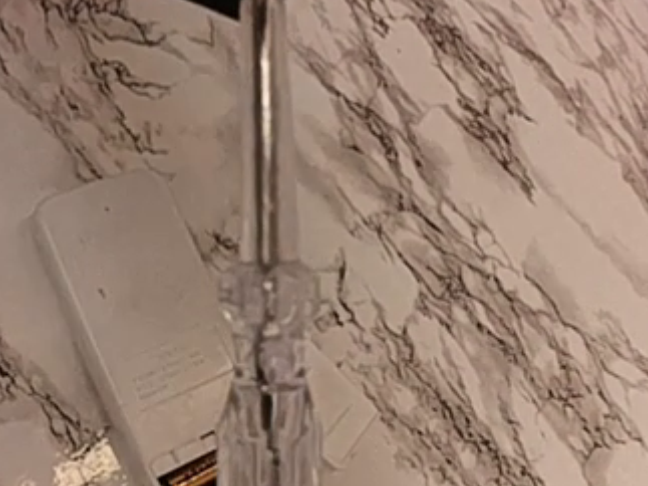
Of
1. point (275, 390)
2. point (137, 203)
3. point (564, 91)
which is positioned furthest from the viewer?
point (564, 91)

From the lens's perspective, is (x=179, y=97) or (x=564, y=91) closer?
(x=179, y=97)

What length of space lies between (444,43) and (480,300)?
0.154 meters

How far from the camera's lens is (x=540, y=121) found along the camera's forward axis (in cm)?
40.3

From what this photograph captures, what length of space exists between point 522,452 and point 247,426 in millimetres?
250

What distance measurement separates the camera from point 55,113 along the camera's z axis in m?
0.259

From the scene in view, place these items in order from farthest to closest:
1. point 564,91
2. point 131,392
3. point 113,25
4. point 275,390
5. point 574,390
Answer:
point 564,91, point 574,390, point 113,25, point 131,392, point 275,390

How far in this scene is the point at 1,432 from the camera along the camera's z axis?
210mm

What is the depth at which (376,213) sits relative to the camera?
1.041 ft

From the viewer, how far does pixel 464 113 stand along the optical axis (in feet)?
1.219

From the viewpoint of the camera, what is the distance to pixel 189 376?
0.756ft

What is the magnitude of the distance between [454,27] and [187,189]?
0.692 ft

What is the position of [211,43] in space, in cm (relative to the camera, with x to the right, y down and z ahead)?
(-5.1, -9.2, 30.8)

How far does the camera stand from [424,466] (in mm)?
282

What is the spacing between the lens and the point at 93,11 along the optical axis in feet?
0.932

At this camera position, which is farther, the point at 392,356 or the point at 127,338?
the point at 392,356

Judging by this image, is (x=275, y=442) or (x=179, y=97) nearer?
(x=275, y=442)

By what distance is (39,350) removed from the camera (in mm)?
226

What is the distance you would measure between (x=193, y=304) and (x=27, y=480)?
85 millimetres

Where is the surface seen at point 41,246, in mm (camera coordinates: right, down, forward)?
(-98, 2, 227)

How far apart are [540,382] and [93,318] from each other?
21.8 centimetres

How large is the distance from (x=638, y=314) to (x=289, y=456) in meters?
0.350

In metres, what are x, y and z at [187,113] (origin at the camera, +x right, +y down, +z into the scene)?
(-0.058, -0.055, 0.288)
